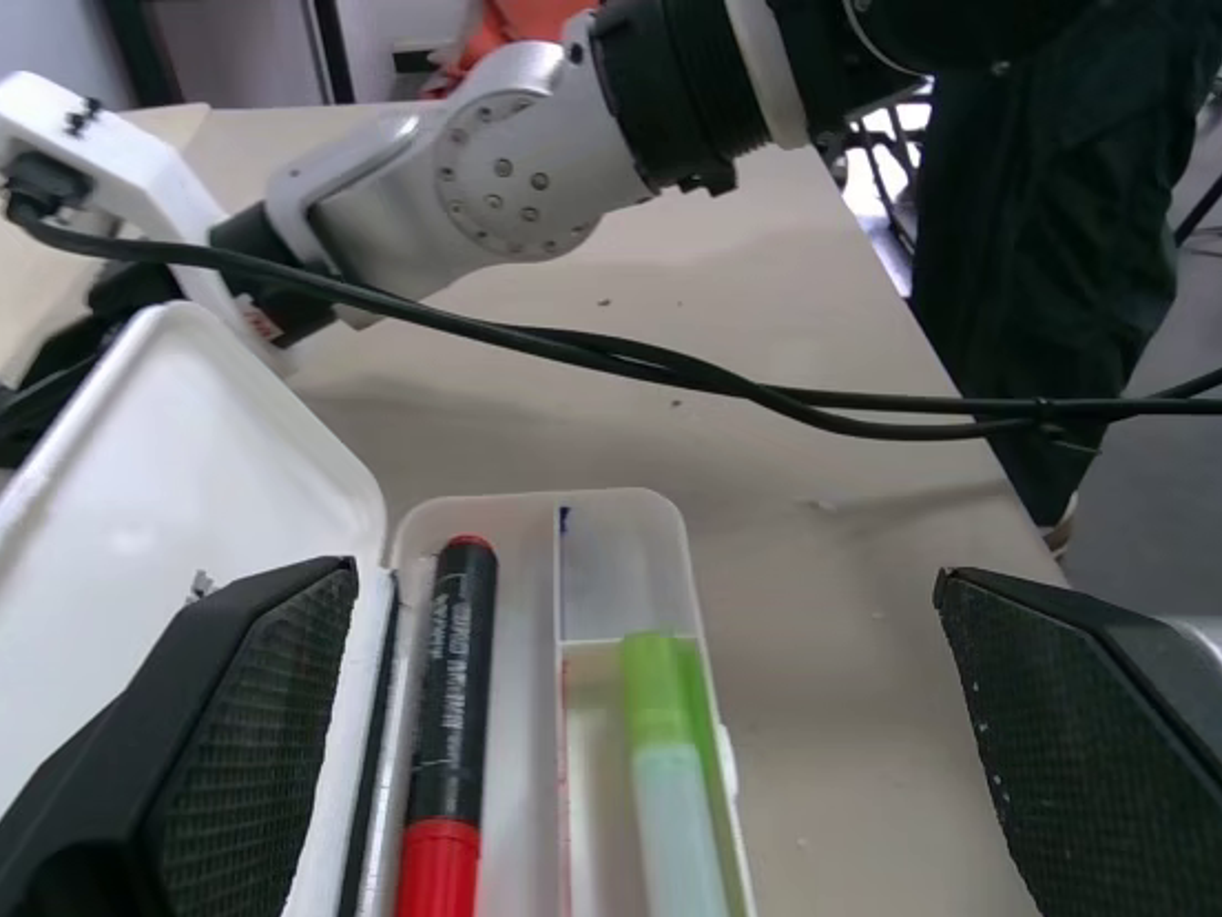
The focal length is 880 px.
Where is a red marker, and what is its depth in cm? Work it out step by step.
Position in the image: (443, 776)
Edges: (409, 765), (484, 771)
Span in the image = √((484 - 409)² + (771 - 765)²) = 75 px
Real span ≈ 1.7 cm
Depth = focal length × real span / span in the image = 880 × 1.7 / 75 = 19.9 cm
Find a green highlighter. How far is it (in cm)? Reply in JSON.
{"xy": [671, 818], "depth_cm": 18.1}
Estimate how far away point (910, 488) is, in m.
0.282
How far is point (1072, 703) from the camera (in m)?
0.076
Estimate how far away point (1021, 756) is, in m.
0.084
